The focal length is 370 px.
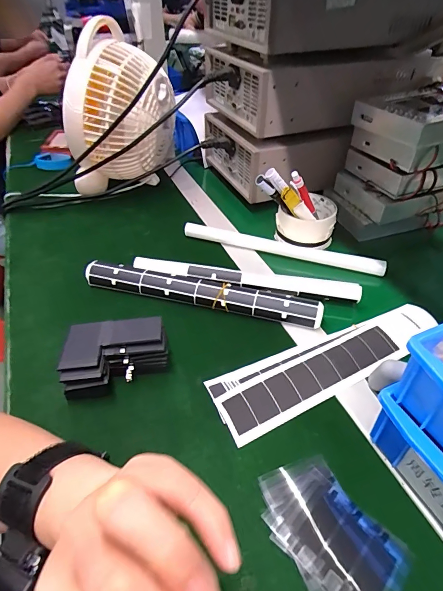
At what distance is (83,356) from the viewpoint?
34.9 centimetres

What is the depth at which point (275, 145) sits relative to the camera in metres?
0.572

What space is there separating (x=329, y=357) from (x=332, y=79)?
412 mm

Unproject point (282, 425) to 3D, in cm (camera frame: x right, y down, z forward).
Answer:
(5.6, 12.0, 34.2)

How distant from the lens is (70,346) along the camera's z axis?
0.356 m

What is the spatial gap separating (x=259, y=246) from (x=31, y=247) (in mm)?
336

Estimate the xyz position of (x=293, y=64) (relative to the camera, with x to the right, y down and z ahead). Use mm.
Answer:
(100, -323, 516)

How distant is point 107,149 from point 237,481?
51.1 cm

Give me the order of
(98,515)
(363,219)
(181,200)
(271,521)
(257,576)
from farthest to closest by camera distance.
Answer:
1. (181,200)
2. (363,219)
3. (271,521)
4. (257,576)
5. (98,515)

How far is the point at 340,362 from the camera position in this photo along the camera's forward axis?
0.386 meters

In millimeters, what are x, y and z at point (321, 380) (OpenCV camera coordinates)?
(100, 86, 370)

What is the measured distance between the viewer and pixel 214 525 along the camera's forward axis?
0.144m

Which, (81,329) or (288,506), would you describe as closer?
(288,506)

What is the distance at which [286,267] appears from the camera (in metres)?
0.553

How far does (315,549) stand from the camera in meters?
0.268

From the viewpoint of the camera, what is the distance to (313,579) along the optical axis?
10.04 inches

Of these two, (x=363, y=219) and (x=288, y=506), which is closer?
(x=288, y=506)

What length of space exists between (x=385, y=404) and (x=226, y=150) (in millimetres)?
522

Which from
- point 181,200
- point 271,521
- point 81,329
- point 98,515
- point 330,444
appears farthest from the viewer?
point 181,200

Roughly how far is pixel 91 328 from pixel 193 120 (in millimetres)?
601

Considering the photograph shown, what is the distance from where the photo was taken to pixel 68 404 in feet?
1.166

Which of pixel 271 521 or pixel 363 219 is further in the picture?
pixel 363 219

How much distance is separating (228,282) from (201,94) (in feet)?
1.571
